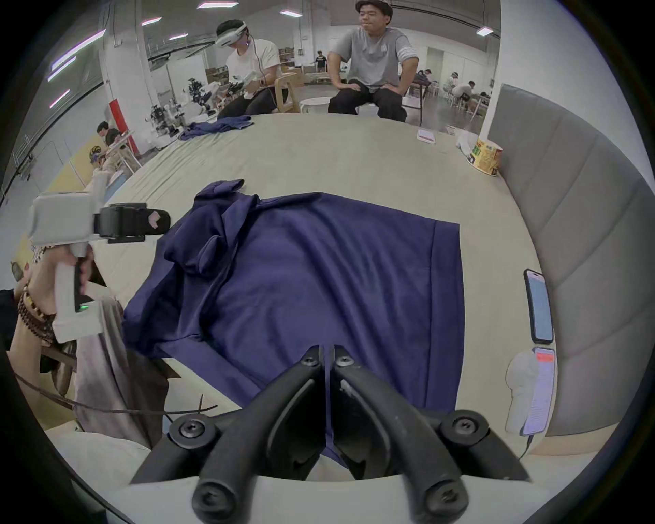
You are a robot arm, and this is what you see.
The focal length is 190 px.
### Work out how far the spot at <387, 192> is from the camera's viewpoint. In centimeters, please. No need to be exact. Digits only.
40

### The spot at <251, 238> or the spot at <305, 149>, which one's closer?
spot at <251, 238>

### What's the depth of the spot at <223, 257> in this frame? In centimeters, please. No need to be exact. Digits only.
30

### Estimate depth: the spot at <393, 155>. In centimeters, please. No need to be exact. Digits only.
51

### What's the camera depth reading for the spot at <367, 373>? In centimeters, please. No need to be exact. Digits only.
7

